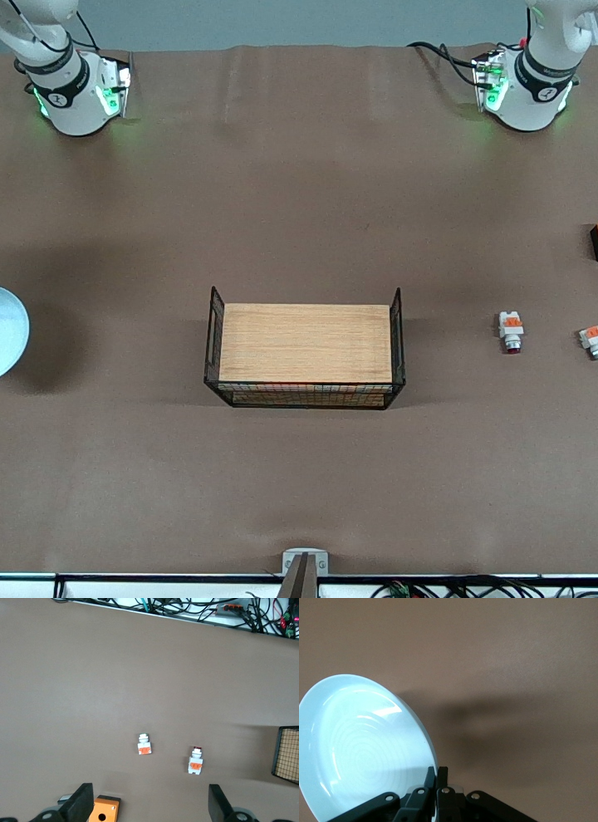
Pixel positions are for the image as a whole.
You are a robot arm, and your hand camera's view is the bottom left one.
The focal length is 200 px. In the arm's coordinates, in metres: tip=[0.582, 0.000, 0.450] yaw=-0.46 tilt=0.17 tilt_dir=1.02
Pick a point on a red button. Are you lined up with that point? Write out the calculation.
Red button: at (195, 762)
Spot straight below the gripper: (158, 752)
Error right in the image ≈ 0.113 m
Error up in the image ≈ -0.029 m
Image right, in the arm's axes = (cos(yaw), sin(yaw)) = (cos(-0.46), sin(-0.46)) = (0.896, -0.444)
Image up, in the arm's axes = (-sin(yaw), cos(yaw)) = (0.444, 0.896)
Move = error right * image right + error up * image up = 0.113 * (0.896, -0.444) + (-0.029) * (0.444, 0.896) = (0.088, -0.076) m
Target = tip + move = (0.582, 0.000) + (0.088, -0.076) = (0.670, -0.076) m
Distance to move = sqrt(0.088^2 + (-0.076)^2) = 0.116 m
Lined up (within 0.02 m)? 0.116 >= 0.02, so no
